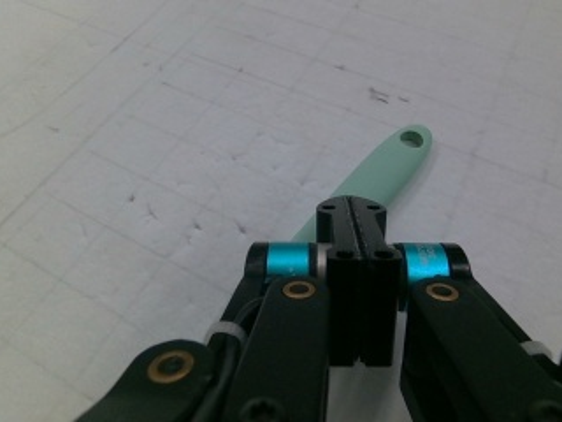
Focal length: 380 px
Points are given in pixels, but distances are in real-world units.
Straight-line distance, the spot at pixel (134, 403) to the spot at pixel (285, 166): 92 mm.
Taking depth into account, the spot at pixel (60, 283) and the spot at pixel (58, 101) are 78 mm apart.
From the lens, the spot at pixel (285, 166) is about 130 mm away.
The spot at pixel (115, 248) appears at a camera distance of 120 mm.
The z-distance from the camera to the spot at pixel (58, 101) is 154 mm.
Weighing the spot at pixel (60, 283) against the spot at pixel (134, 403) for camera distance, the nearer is the spot at pixel (134, 403).
